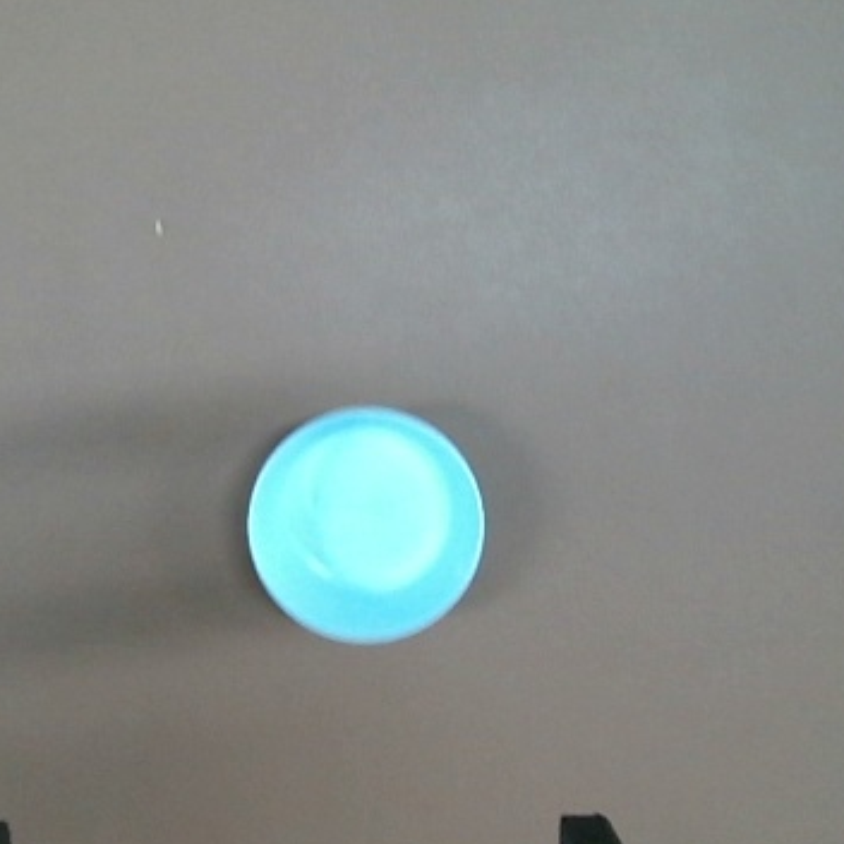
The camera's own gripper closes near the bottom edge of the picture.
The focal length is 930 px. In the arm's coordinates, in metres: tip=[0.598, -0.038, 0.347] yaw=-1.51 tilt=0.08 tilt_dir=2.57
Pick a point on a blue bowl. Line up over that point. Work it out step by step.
Blue bowl: pixel (368, 523)
Going straight down, the gripper lands at: (352, 494)
Error right in the picture ~ 0.008 m
Error up in the picture ~ -0.017 m
Picture right, in the arm's axes = (cos(yaw), sin(yaw)) = (cos(-1.51), sin(-1.51)) = (0.061, -0.998)
Picture up, in the arm's axes = (-sin(yaw), cos(yaw)) = (0.998, 0.061)
Move = error right * picture right + error up * picture up = 0.008 * (0.061, -0.998) + (-0.017) * (0.998, 0.061) = (-0.016, -0.009) m
New position = tip + move = (0.598, -0.038) + (-0.016, -0.009) = (0.582, -0.047) m
Length of the move = sqrt((-0.016)**2 + (-0.009)**2) = 0.018 m
Lined up before moving (within 0.02 m)? 0.018 < 0.02, so yes
